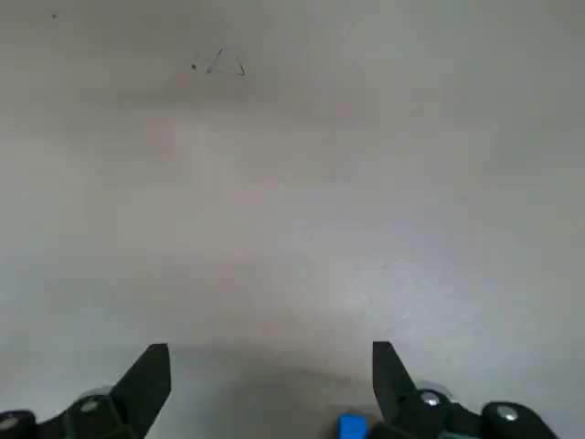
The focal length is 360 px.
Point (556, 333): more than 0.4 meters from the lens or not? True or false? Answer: false
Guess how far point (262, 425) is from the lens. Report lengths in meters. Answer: 0.28
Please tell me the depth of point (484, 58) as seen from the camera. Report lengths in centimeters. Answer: 21
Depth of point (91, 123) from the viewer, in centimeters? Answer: 21
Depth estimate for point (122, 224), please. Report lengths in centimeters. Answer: 23
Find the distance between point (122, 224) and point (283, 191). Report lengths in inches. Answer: 4
